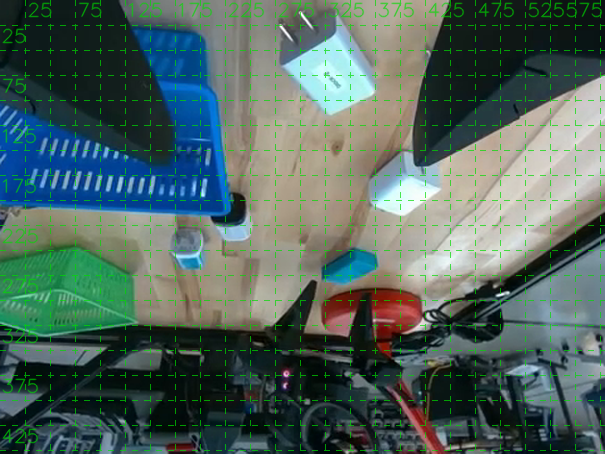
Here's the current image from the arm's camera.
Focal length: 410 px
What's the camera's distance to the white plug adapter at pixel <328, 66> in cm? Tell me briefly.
The camera is 21.7 cm from the white plug adapter at pixel <328, 66>.
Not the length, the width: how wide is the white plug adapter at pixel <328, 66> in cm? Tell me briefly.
4.0 cm or so.
